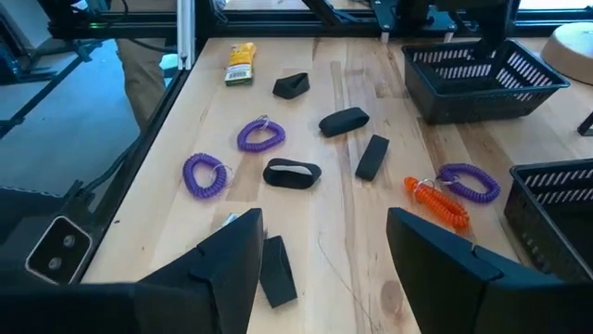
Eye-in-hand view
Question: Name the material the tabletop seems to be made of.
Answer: Light-coloured wood

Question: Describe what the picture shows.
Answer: A wooden table holds purple and orange spiral coils, several black bands, a small yellow packet and black slotted baskets, with dark gripper fingers in the foreground.

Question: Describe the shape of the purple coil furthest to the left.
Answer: It is a round, spiral-wound ring with an open centre.

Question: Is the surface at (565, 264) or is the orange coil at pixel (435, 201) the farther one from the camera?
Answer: the orange coil at pixel (435, 201)

